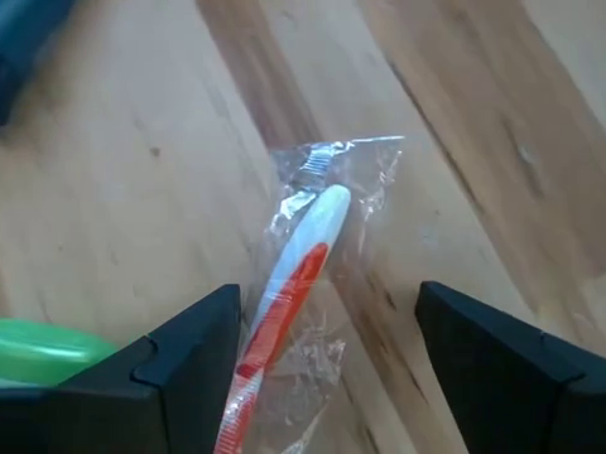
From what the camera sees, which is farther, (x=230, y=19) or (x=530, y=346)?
(x=230, y=19)

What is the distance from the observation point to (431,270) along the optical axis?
4.21 inches

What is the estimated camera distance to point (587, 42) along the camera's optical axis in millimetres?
114

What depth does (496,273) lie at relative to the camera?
10.7 cm

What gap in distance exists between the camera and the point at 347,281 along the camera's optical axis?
0.351 feet

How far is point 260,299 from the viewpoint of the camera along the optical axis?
0.341 ft

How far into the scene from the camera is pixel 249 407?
3.97 inches

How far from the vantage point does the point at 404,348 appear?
10.5 cm

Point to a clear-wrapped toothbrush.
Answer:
[289, 293]

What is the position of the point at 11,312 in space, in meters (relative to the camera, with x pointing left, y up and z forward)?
(0.078, -0.023, 0.107)

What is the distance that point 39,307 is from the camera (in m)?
0.107

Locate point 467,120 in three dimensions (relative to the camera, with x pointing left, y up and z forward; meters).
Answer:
(-0.045, 0.029, 0.111)

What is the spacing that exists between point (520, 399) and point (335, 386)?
0.048 meters

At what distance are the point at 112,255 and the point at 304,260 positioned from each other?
0.052m

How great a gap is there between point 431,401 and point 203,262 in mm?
68

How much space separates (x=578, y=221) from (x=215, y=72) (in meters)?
0.106
